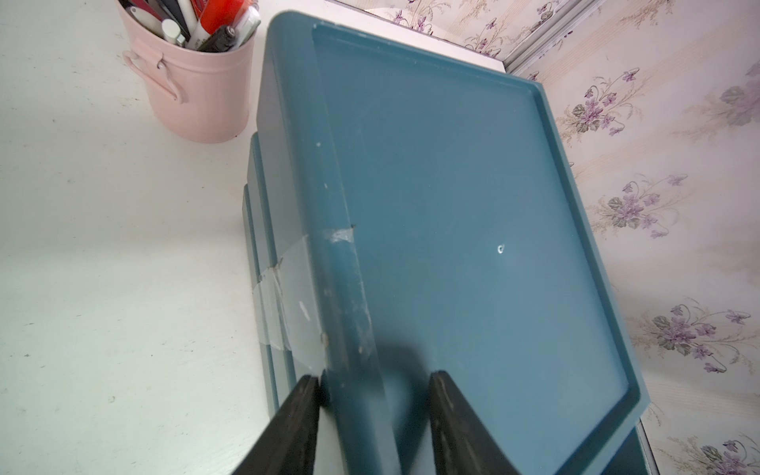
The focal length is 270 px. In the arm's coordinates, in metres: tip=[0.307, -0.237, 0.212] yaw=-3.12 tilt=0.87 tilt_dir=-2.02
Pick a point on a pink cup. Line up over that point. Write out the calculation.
Pink cup: pixel (199, 84)
Spot straight below the gripper: (375, 384)
Gap right in the picture ~ -0.093 m
Gap up in the picture ~ 0.191 m
Picture right, in the arm's axes = (cos(yaw), sin(yaw)) = (cos(-3.12), sin(-3.12)) = (-1.000, -0.022)
Picture up, in the arm's axes = (-sin(yaw), cos(yaw)) = (0.022, -1.000)
Move = gap right * picture right + gap up * picture up = -0.093 * (-1.000, -0.022) + 0.191 * (0.022, -1.000) = (0.097, -0.189) m
New position = tip + move = (0.307, -0.237) + (0.097, -0.189) = (0.404, -0.426) m
Length of the move = sqrt(0.097**2 + (-0.189)**2) = 0.212 m
Lined up to begin with (within 0.02 m)? 0.212 >= 0.02, so no
